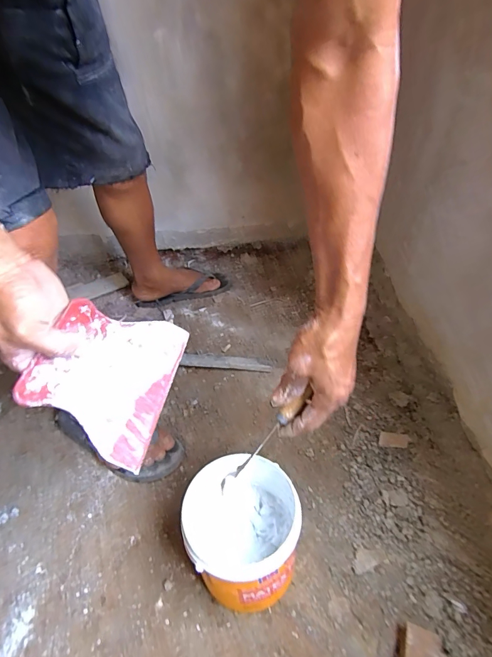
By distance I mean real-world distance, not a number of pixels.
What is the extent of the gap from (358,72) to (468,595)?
2.194ft

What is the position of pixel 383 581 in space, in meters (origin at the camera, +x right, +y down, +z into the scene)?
(0.204, 0.375, 0.576)

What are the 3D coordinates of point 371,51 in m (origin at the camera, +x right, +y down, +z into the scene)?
(0.092, -0.205, 0.287)

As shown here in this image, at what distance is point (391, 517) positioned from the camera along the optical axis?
643 mm

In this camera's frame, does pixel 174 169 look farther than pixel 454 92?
Yes

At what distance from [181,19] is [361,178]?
0.776 m

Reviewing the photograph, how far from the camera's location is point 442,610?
1.784ft

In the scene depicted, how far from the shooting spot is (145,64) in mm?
880

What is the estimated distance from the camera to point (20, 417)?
2.670ft

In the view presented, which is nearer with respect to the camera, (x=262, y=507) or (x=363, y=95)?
(x=363, y=95)

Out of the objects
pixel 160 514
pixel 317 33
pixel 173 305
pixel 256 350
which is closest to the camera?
pixel 317 33

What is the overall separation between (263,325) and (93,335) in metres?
0.634

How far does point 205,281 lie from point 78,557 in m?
0.726

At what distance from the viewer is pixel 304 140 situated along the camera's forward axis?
1.092ft

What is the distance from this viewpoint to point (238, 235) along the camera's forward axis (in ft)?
3.976

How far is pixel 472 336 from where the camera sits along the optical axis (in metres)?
0.644

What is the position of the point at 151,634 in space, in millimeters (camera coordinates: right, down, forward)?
(-131, 422, 536)

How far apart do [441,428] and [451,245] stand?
0.333m

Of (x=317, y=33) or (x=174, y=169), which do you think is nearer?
(x=317, y=33)

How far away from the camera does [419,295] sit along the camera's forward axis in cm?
82.5

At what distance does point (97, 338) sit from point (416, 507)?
572 millimetres

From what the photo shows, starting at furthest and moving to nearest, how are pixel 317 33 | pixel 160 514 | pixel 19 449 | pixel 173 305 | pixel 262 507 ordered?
pixel 173 305 → pixel 19 449 → pixel 160 514 → pixel 262 507 → pixel 317 33

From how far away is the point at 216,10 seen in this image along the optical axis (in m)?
0.829
